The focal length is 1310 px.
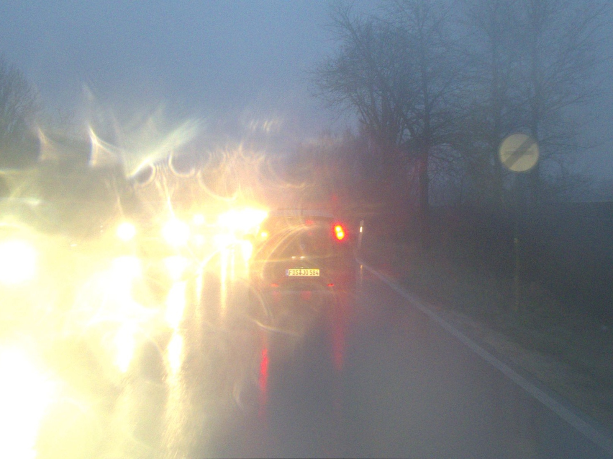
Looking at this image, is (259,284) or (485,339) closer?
(485,339)

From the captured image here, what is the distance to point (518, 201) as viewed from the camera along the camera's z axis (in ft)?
62.5

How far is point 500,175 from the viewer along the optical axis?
62.5ft

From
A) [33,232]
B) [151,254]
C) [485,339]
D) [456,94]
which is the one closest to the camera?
[485,339]

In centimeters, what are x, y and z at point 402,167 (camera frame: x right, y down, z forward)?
(462, -298, 6326)

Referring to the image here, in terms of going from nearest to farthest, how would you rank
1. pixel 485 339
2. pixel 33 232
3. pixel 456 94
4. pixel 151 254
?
pixel 485 339, pixel 33 232, pixel 456 94, pixel 151 254

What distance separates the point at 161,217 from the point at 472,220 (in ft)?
74.4

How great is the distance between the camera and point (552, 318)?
18106 mm

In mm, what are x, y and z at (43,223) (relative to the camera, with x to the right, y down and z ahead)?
(-3401, -72, 16937)

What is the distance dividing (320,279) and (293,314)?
0.65 meters

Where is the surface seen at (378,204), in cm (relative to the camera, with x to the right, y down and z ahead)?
(257, -90, 4700)

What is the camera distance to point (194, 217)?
41565 mm

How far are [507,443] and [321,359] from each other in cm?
297

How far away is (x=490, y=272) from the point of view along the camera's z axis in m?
19.1

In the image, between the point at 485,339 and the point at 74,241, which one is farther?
the point at 74,241

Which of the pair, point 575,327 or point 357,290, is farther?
point 357,290

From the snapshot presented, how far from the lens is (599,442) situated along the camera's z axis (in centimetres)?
875

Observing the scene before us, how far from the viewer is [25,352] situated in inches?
662

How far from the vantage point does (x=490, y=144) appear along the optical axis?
1899 centimetres

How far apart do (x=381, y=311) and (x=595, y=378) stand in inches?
295

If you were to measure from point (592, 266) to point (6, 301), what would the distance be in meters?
11.7

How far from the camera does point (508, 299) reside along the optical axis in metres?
19.2

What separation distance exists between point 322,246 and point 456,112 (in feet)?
9.00
